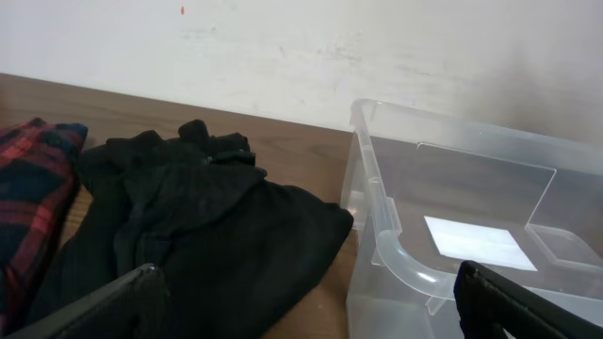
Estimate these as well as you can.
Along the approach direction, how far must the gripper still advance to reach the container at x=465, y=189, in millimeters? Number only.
300

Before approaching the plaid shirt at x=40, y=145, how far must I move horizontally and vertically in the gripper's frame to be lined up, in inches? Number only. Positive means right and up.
-11.0, -1.8

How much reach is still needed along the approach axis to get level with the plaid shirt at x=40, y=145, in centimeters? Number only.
22.9

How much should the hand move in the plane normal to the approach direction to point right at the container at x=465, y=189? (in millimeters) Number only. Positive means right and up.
227, -139

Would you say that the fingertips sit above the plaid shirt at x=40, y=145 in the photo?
no

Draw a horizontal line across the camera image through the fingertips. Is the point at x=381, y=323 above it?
no

